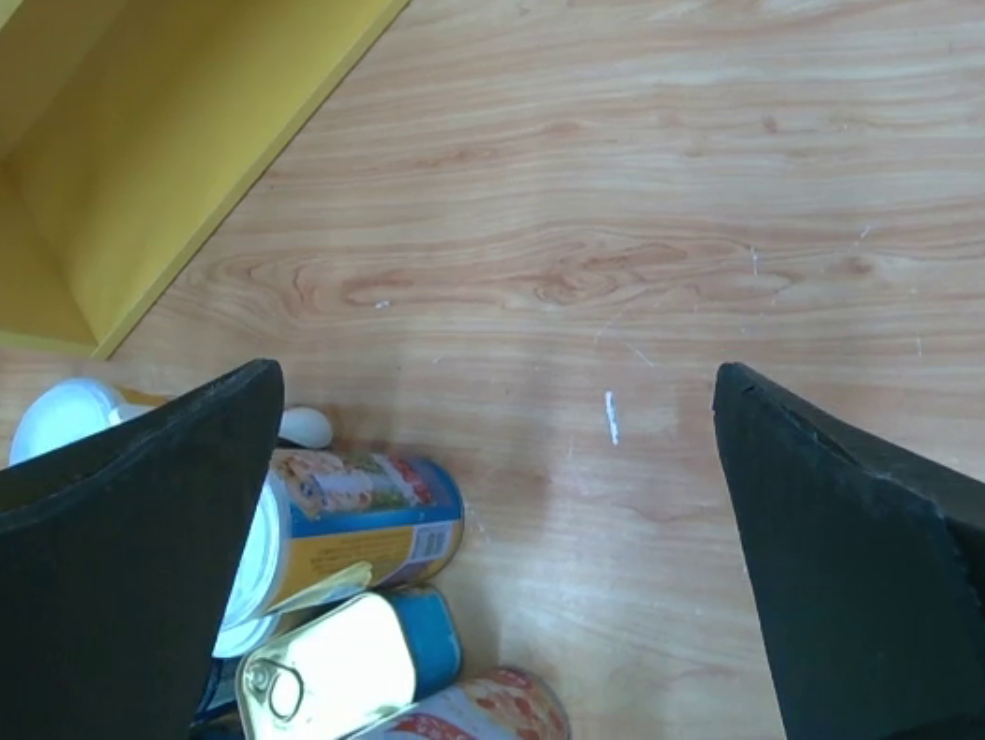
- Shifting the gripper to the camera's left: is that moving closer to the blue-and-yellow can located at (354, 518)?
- yes
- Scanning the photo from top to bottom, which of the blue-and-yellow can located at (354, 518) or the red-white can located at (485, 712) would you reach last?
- the red-white can
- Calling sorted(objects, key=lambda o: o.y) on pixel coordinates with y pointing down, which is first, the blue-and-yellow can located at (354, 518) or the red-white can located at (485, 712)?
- the blue-and-yellow can
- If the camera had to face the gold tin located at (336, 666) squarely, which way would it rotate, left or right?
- left
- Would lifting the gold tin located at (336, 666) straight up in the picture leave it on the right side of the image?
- no
